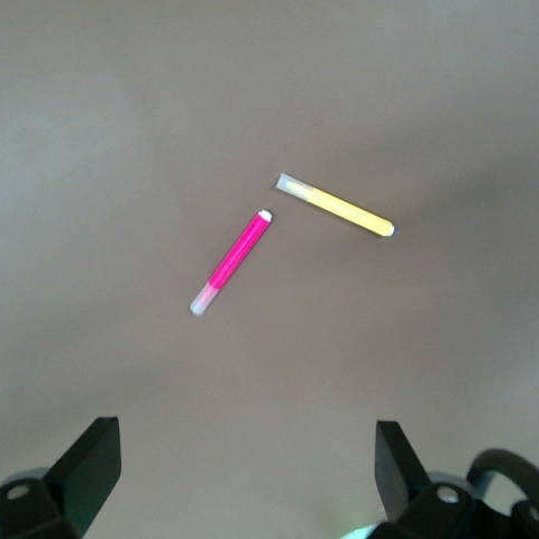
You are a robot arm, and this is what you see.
end effector tip to the magenta pen at pixel column 261, row 221 distance (inches): 11.9
